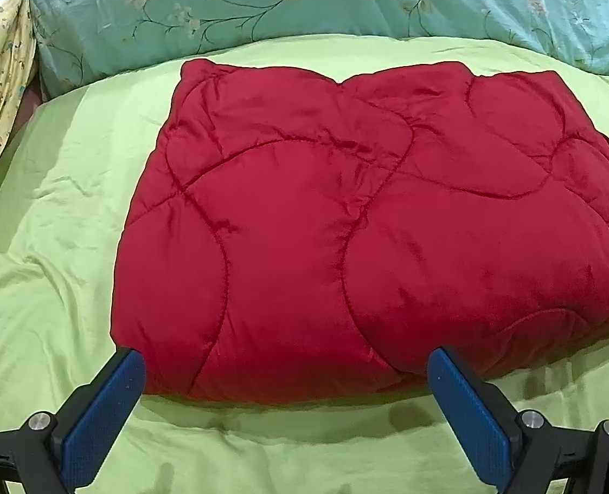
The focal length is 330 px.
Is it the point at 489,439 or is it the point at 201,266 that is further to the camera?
the point at 201,266

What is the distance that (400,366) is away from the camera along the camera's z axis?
160 mm

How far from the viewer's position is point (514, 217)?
0.171 metres

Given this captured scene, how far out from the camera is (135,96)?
478 millimetres

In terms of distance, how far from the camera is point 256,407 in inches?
8.17

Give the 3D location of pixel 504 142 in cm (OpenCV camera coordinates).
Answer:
(15.2, -7.9, 21.3)

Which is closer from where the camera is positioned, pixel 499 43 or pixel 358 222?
pixel 358 222

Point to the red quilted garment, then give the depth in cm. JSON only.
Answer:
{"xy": [389, 233], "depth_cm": 17.6}

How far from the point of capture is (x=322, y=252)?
173mm

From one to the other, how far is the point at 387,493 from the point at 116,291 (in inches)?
8.57

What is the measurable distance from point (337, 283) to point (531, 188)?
14.9cm

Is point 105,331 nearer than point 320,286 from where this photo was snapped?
No

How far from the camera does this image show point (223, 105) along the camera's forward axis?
25.5 cm

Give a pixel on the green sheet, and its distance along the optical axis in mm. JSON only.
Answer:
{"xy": [47, 244], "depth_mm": 306}

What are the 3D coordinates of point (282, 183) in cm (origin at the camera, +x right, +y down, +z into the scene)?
(-1.3, -3.9, 20.3)

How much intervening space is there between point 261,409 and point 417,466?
0.115 meters

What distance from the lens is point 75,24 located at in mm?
426

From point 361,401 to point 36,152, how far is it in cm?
60.5

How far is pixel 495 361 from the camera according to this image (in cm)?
16.4
